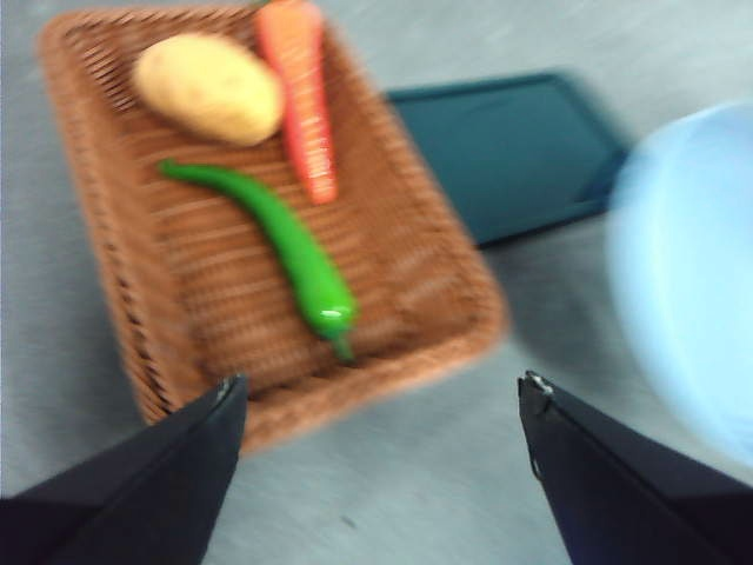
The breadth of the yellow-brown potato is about 2.7 inches.
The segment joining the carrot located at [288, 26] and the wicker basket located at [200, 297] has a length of 7.9 inches.
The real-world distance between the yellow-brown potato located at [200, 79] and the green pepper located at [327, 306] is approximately 6.8 inches.
